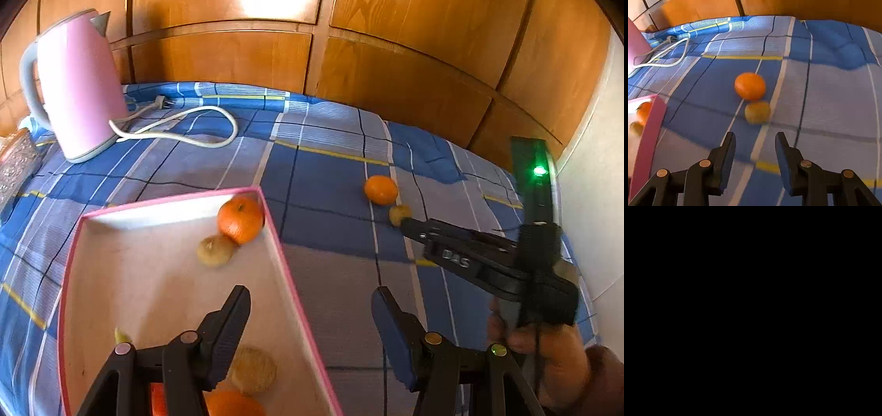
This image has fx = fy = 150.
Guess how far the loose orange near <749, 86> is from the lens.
168 mm
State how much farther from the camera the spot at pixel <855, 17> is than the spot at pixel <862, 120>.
99 mm
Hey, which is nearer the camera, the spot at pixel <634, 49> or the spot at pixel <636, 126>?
the spot at pixel <636, 126>
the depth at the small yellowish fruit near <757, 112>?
150 mm
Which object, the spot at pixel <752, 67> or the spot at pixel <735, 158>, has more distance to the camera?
the spot at pixel <752, 67>
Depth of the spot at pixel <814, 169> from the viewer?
70 mm
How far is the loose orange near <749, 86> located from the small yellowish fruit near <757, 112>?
35 mm
